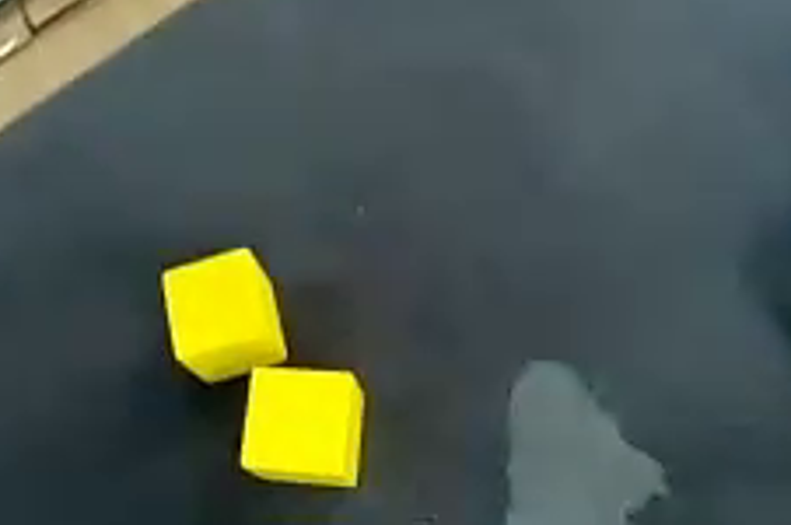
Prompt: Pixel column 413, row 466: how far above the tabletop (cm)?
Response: 0.0 centimeters

